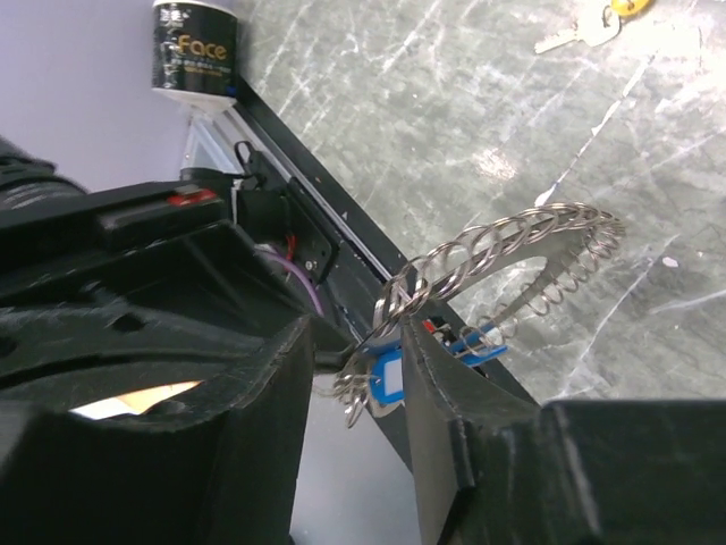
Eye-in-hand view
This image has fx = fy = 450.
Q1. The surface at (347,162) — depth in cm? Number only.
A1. 45.2

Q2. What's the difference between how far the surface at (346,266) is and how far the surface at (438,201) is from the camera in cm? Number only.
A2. 9.1

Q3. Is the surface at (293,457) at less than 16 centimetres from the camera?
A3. yes

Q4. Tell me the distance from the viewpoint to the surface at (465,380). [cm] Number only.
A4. 9.0

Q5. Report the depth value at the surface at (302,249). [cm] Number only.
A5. 50.8

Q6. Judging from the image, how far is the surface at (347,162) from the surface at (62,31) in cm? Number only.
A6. 38.9

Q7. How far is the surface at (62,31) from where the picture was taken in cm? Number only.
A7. 52.2

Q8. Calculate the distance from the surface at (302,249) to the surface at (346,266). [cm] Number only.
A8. 7.0

